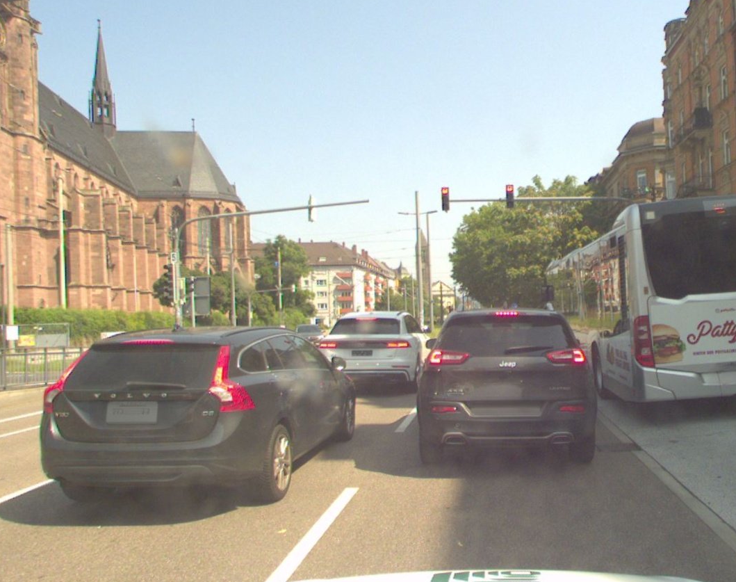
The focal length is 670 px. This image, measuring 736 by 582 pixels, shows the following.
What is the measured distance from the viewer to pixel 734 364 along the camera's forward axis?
8.12m

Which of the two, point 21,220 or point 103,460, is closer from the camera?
point 103,460

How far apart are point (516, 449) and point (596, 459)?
2.91 ft

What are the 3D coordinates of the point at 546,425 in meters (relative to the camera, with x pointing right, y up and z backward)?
(1.73, -1.25, -6.12)

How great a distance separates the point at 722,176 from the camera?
34.9m

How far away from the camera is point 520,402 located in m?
6.26

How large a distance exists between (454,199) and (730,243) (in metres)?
16.0

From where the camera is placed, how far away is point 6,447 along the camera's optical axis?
389 inches

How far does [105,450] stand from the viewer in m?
5.51

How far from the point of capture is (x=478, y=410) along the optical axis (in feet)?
20.7

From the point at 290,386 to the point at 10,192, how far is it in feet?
243

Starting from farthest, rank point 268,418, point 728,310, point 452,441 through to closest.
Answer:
point 728,310 → point 452,441 → point 268,418

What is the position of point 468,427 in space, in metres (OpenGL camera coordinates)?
(1.01, -1.28, -6.28)

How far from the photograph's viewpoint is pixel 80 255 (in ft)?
245

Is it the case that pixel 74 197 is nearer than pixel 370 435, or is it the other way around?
pixel 370 435

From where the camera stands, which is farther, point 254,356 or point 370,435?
point 370,435

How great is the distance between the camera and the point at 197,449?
5266 millimetres

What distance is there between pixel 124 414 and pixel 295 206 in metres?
19.4

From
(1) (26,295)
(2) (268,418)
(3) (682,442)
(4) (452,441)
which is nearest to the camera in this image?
(2) (268,418)

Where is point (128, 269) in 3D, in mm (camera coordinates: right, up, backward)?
(-26880, 2332, -85370)

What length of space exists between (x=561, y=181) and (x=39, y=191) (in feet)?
173

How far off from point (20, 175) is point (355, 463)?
7406 centimetres

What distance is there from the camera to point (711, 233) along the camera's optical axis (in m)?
8.13
